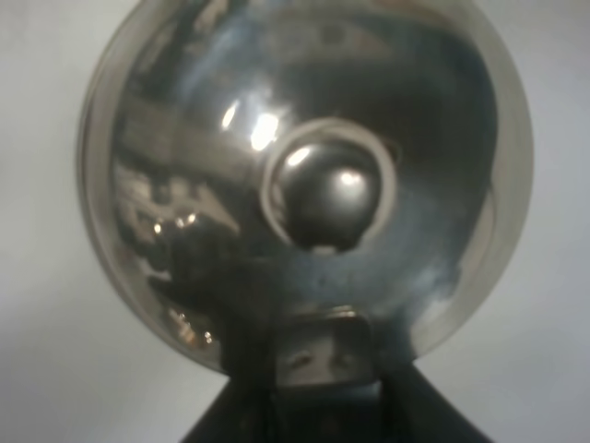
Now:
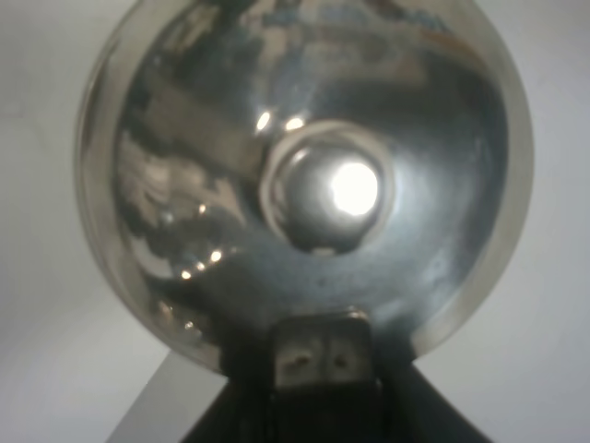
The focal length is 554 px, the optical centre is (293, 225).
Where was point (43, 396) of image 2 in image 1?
[164, 430]
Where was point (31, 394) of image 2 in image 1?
[153, 429]
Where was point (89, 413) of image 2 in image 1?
out of view
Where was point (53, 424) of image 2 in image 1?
out of view
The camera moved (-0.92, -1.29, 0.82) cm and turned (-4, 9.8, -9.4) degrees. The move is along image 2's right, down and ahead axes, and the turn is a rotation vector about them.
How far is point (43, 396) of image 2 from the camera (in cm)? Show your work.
In image 1: (164, 430)
Lens distortion: small
Corrected for the turn = (164, 430) rotated by (4, -9.8, 9.4) degrees = (33, 366)
Disparity in y = 366 - 396 = -30 px
Pixels from centre = 366 - 225 = 141 px
Depth = (focal length × move down - pixels from centre × move ahead) / disparity = (554 × (-1.29) - 141 × 0.82) / (-30) = (-714.66 - 115.62) / (-30) = -830.28 / (-30) = 27.7 cm
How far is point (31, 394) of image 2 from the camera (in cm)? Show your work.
In image 1: (153, 429)
Lens distortion: small
Corrected for the turn = (153, 429) rotated by (4, -9.8, 9.4) degrees = (21, 364)
Disparity in y = 364 - 394 = -30 px
Pixels from centre = 364 - 225 = 139 px
Depth = (focal length × move down - pixels from centre × move ahead) / disparity = (554 × (-1.29) - 139 × 0.82) / (-30) = (-714.66 - 113.98) / (-30) = -828.64 / (-30) = 27.6 cm
